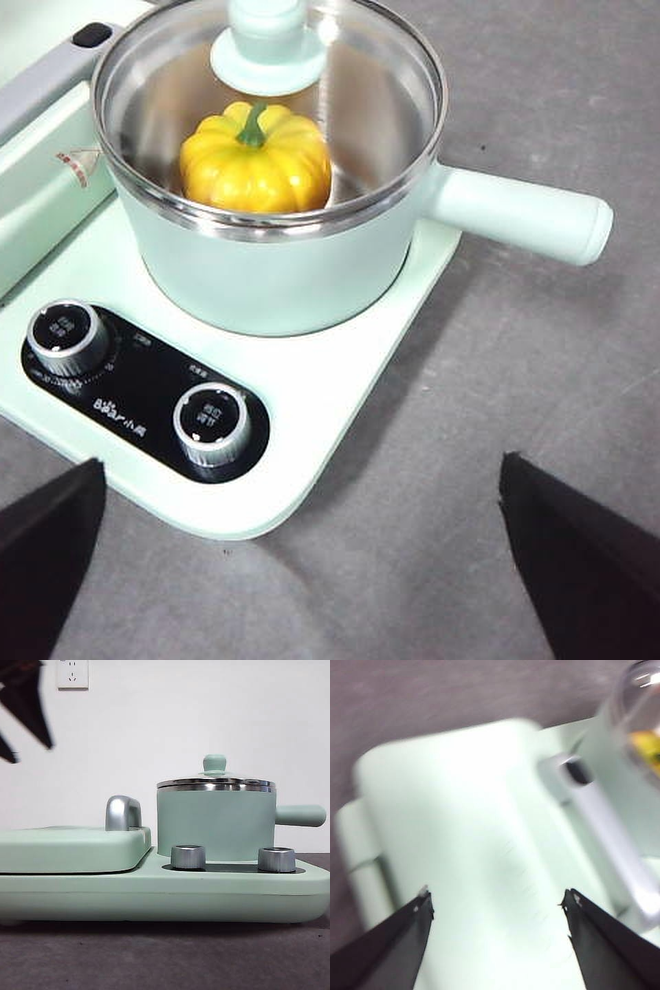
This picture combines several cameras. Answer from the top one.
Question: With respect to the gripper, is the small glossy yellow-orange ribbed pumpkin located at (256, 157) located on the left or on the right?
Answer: Going by the photo, left.

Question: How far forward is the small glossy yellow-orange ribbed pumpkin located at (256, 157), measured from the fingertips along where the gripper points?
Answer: About 0.219 m.

